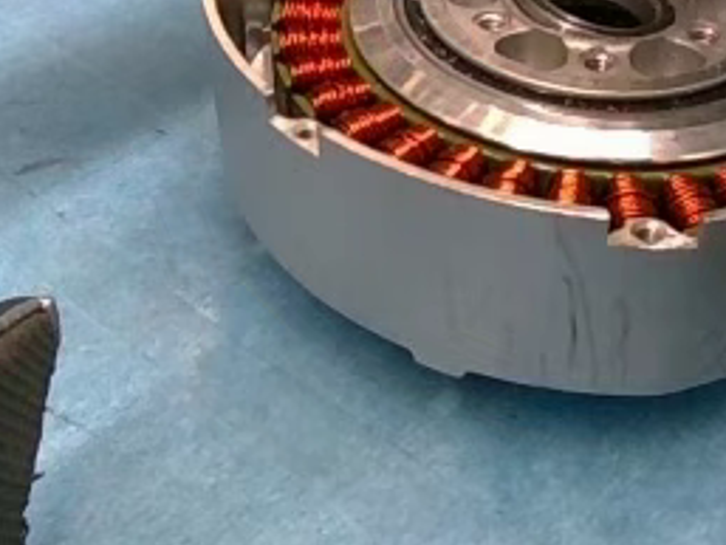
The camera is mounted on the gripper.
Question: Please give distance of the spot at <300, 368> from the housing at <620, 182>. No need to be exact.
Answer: Around 4 cm, point to point.

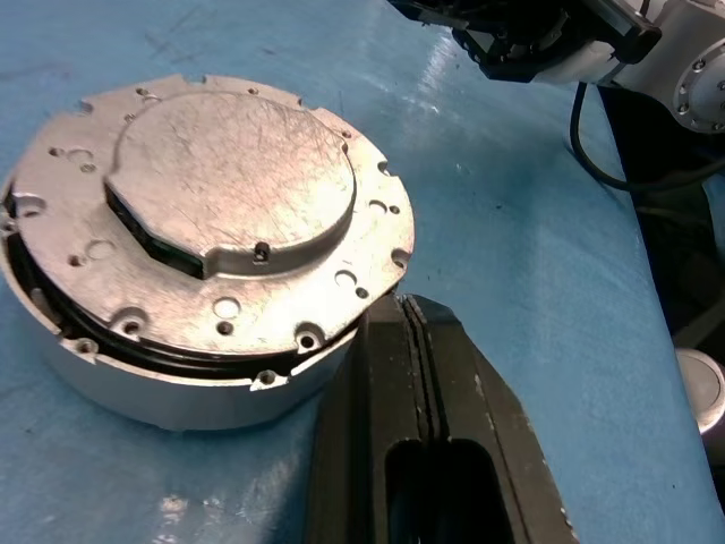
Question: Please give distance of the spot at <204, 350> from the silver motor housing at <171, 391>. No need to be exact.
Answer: Around 1 cm, point to point.

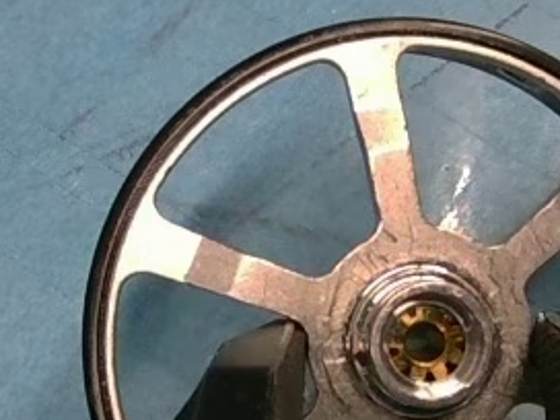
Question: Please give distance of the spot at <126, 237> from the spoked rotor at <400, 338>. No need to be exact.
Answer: Around 4 cm, point to point.

